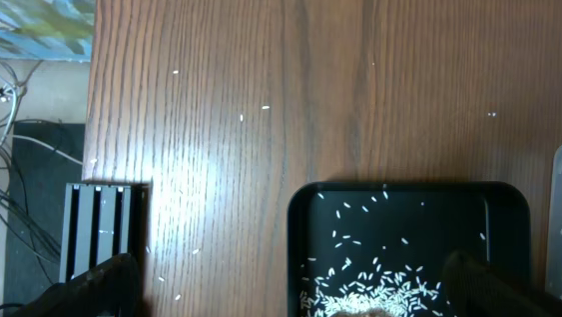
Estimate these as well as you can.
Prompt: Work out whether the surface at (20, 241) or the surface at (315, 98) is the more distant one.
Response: surface at (20, 241)

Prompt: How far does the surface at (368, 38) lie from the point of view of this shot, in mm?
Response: 294

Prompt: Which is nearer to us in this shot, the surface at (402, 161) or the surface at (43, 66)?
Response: surface at (402, 161)

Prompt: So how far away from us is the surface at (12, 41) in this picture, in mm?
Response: 1025

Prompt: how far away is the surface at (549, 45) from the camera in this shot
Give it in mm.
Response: 282

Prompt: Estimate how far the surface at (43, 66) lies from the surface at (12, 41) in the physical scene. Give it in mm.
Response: 171

